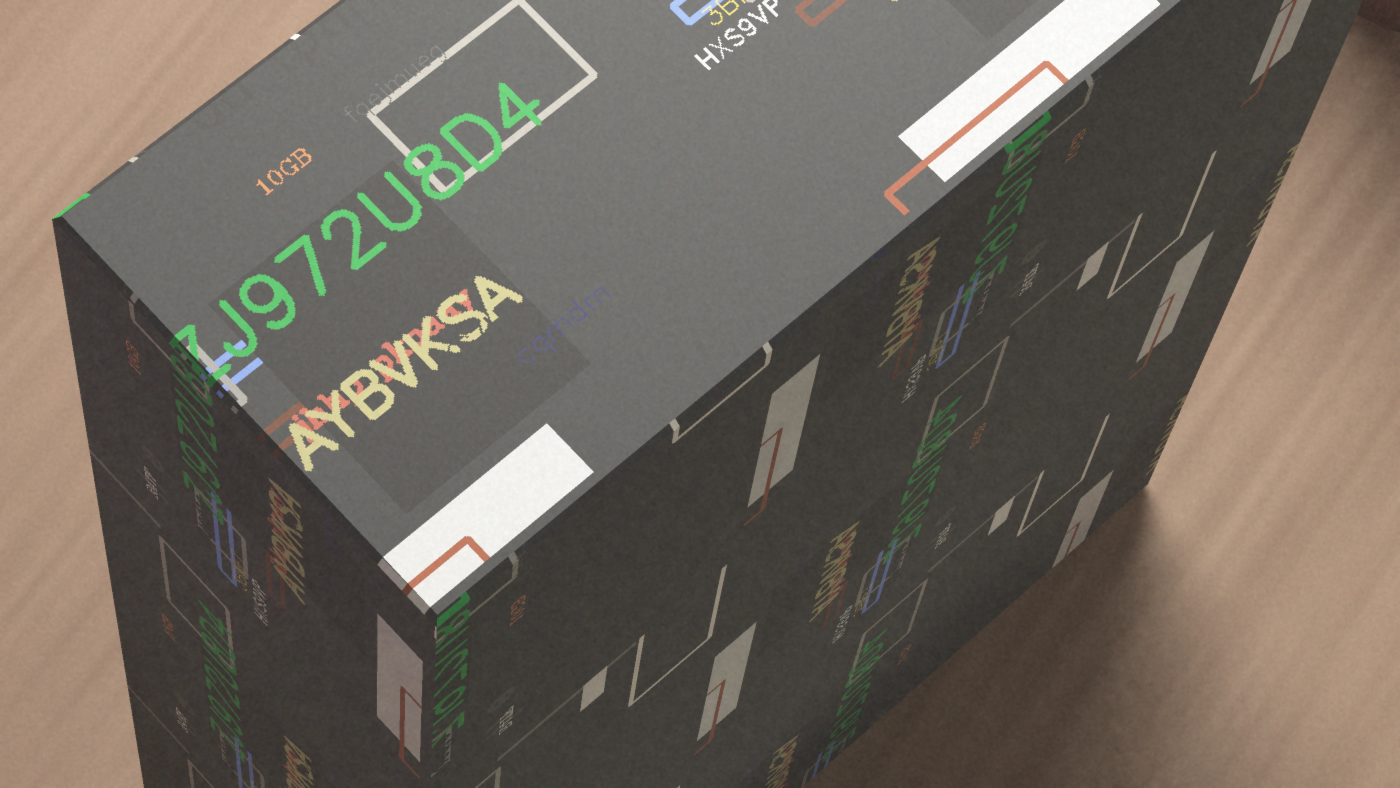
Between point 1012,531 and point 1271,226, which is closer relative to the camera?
point 1012,531

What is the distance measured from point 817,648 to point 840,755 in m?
0.08

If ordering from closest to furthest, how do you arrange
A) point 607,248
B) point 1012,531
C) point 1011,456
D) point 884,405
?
point 607,248, point 884,405, point 1011,456, point 1012,531

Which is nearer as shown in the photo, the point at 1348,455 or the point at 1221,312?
the point at 1221,312

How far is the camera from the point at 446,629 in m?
0.44

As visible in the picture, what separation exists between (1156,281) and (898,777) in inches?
4.79

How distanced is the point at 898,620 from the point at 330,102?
0.18 metres

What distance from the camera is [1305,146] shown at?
2.324 ft

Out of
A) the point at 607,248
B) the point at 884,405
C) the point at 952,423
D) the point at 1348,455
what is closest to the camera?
the point at 607,248

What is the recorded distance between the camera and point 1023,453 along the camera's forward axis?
23.19 inches

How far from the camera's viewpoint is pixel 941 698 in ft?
2.18

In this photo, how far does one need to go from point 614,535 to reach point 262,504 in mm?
38

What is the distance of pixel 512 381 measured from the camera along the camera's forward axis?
445mm

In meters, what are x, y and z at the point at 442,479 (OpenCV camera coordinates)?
(-0.027, 0.009, 0.441)

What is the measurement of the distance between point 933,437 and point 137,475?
10.5 cm

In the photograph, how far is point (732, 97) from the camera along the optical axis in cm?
46.1

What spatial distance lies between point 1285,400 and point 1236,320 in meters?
0.02

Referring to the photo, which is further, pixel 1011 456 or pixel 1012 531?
pixel 1012 531

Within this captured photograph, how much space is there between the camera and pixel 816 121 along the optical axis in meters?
0.46

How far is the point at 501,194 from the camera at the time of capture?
17.88 inches

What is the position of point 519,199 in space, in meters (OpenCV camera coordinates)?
(-0.019, -0.021, 0.454)

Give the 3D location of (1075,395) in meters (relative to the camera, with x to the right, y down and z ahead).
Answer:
(0.052, 0.000, 0.585)

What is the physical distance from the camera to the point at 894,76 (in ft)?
1.52
